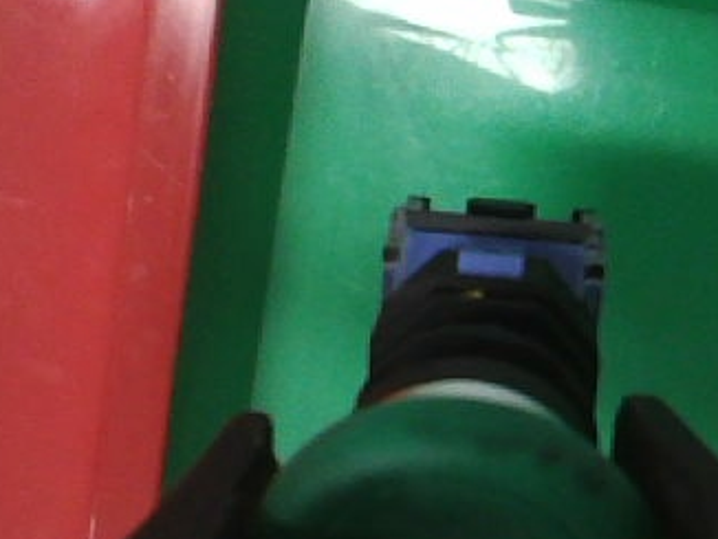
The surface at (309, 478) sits 9.7 centimeters from the camera.
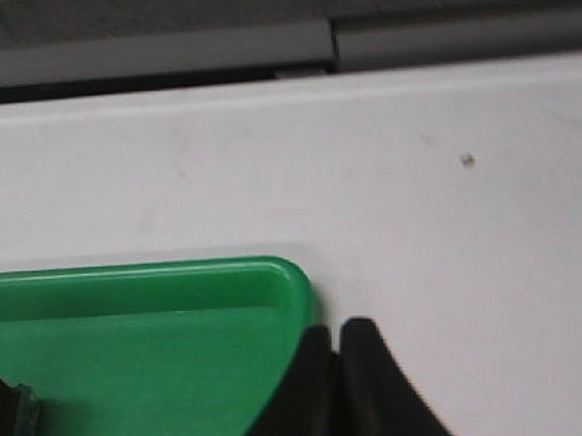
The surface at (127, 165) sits 52.1 centimeters from the camera.
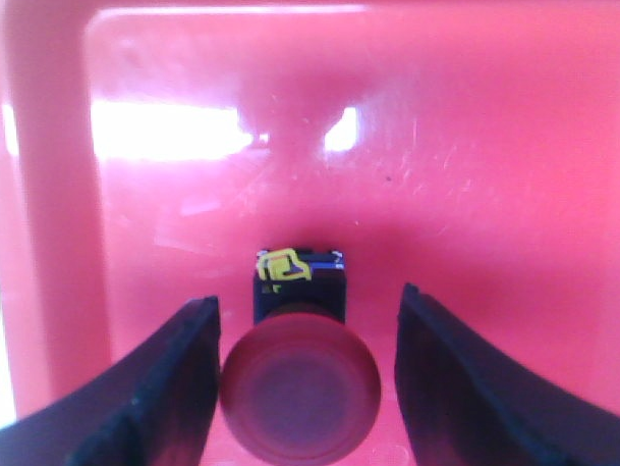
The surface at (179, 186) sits 18.1 centimeters from the camera.
